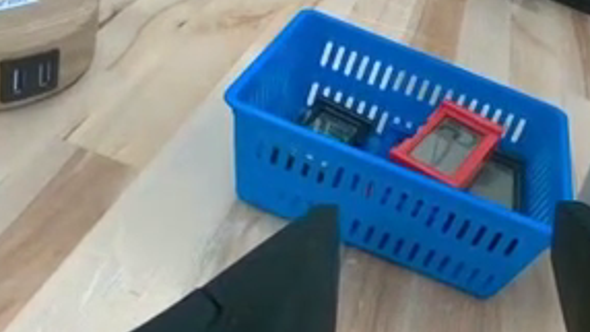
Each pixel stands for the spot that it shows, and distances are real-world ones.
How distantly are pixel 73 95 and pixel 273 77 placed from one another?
0.338 feet

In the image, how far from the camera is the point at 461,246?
0.282m

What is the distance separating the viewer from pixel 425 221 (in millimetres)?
278

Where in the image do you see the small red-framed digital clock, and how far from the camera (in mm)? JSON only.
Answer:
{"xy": [448, 143], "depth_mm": 314}

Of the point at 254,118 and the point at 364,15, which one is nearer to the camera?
the point at 254,118

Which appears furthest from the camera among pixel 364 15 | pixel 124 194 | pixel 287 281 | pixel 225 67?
pixel 364 15

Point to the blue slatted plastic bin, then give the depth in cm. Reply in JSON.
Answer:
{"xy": [372, 203], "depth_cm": 28.3}

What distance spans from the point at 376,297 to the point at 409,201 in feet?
0.154

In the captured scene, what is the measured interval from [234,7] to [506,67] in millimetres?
216

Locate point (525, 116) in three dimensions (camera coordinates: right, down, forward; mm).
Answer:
(125, -27, 348)

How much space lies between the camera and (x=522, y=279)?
0.321 m

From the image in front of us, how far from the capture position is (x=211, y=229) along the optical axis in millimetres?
300

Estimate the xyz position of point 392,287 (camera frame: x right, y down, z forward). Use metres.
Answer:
(0.044, 0.053, 0.297)

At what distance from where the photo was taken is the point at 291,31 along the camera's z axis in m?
0.336

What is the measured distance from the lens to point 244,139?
0.937 feet

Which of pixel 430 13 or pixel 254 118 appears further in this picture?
pixel 430 13

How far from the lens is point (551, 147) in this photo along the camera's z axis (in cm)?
32.5

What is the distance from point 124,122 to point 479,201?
0.592 ft

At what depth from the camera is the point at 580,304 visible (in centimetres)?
9.1
